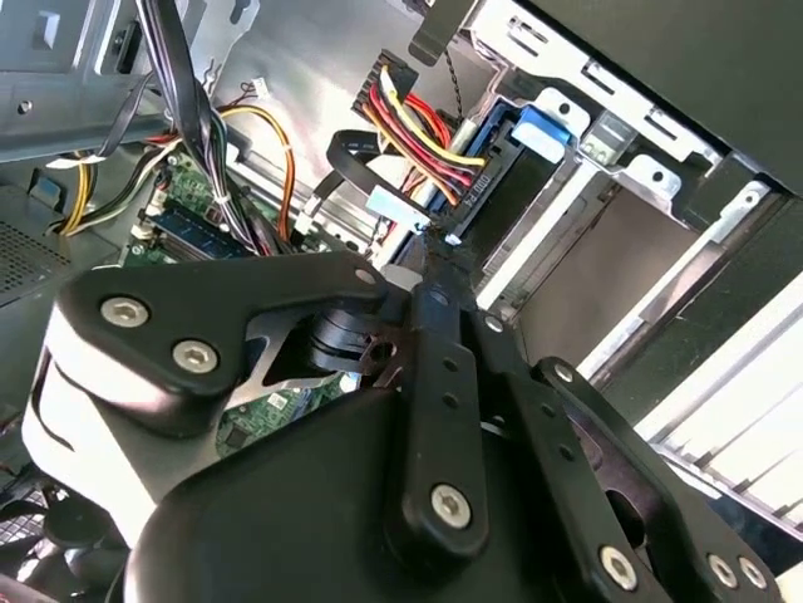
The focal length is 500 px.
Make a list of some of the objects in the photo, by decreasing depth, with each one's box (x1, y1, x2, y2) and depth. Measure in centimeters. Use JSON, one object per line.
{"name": "green circuit board", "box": [123, 160, 343, 456], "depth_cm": 39.4}
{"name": "black cable bundle", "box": [137, 0, 213, 166], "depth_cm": 20.9}

